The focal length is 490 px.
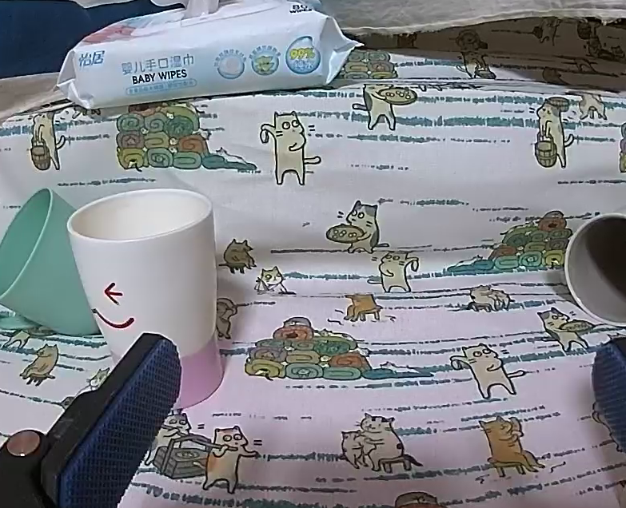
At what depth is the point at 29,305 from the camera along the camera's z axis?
29.2cm

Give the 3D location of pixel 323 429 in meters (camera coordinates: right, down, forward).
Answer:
(0.003, 0.091, 0.244)

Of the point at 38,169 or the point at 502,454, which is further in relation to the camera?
the point at 38,169

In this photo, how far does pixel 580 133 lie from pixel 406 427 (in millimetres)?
256

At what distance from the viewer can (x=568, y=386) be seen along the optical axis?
0.251 meters

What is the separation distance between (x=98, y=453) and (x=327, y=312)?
0.877 feet

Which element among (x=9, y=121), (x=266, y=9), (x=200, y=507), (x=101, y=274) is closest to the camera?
(x=200, y=507)

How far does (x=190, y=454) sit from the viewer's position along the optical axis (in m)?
0.229

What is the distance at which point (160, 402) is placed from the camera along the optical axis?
10.5cm

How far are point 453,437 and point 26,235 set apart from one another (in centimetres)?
32.7

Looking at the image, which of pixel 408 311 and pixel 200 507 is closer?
pixel 200 507

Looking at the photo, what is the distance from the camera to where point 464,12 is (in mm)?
357

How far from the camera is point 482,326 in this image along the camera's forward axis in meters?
0.318

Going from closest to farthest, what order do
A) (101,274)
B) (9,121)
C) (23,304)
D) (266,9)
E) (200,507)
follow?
1. (200,507)
2. (101,274)
3. (23,304)
4. (266,9)
5. (9,121)

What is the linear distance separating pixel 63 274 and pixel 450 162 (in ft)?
0.906

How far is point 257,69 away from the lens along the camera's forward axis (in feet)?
1.036

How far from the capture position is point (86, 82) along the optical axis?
12.24 inches

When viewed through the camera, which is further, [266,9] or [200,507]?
[266,9]

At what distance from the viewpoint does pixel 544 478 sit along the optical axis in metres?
0.194

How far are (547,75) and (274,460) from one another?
0.397m

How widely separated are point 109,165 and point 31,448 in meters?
0.313

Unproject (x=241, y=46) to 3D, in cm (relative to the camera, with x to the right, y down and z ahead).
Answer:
(-5.1, -13.7, 30.7)

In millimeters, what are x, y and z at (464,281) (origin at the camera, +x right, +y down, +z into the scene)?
(117, 23, 371)
